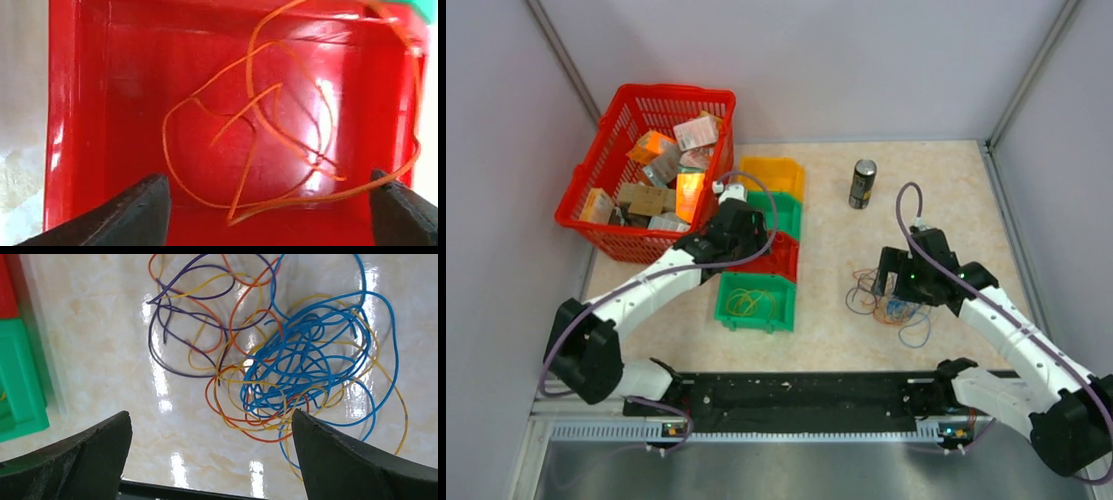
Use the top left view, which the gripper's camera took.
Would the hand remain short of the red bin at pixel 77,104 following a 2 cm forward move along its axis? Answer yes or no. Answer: Yes
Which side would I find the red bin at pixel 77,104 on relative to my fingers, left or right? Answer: Left
